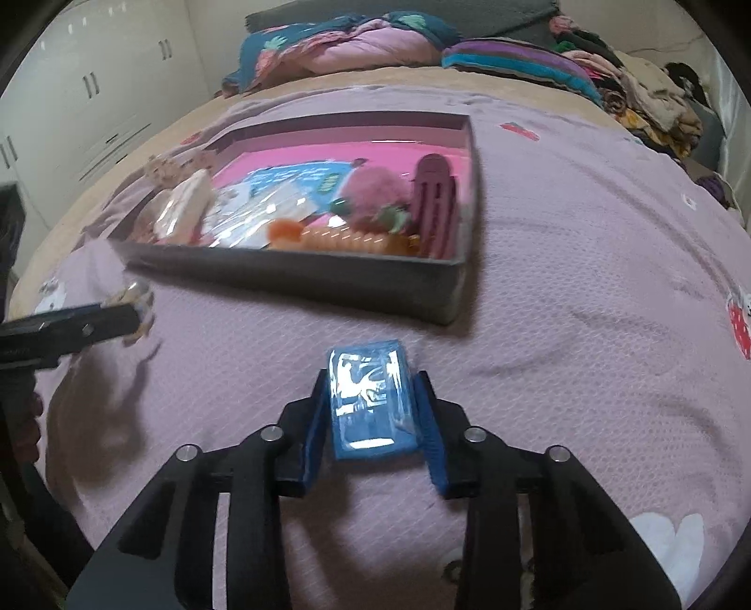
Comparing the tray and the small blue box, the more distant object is the tray.
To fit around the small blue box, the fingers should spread 30 millimetres.
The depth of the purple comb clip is 166 millimetres.
